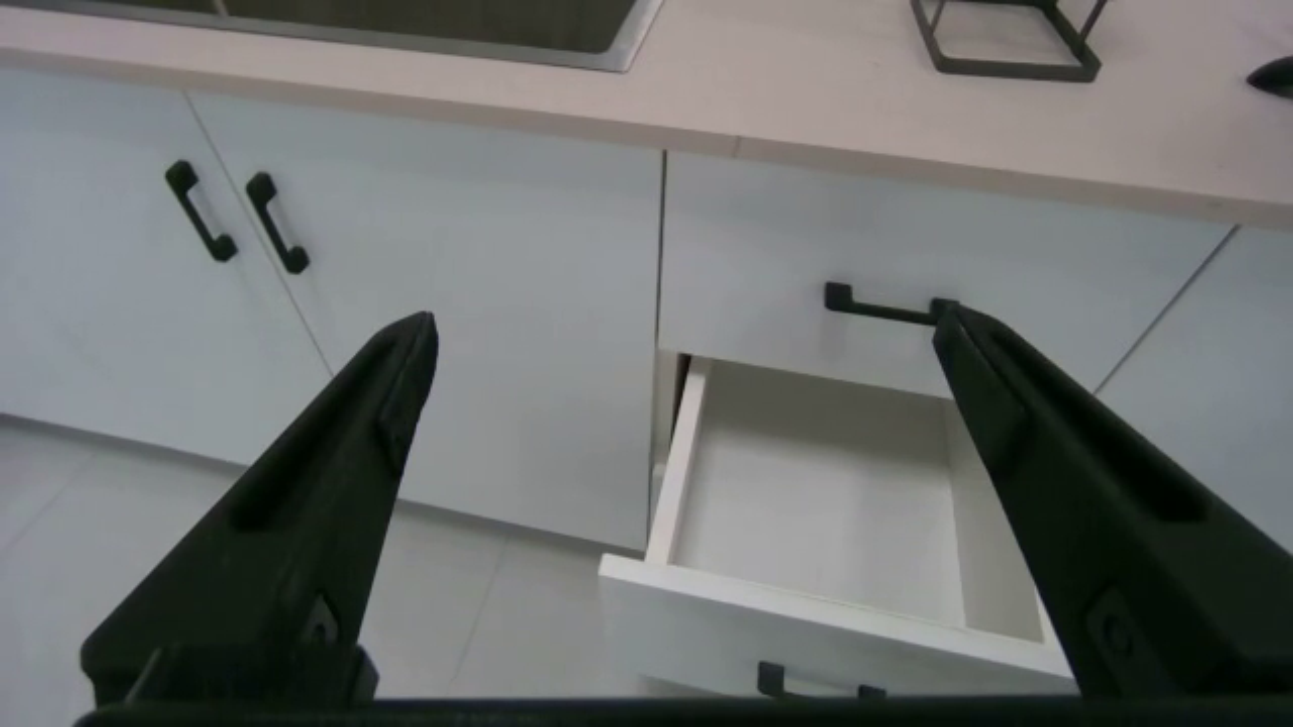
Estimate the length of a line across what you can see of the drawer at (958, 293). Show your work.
Actual size ≈ 37.1 cm
Opposite edges: (663, 254), (1151, 319)
Size in pixels = sqrt((1151 - 663)^2 + (319 - 254)^2) = 492 px
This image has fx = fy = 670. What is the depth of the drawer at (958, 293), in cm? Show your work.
Depth = focal length * actual size / size in pixels = 670 * 37.1 / 492 = 50.5 cm
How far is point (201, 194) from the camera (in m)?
0.61
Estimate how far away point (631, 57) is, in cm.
51.0
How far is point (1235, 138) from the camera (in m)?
0.44
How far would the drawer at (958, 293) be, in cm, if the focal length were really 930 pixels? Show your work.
Depth = focal length * actual size / size in pixels = 930 * 37.1 / 492 = 70.1 cm
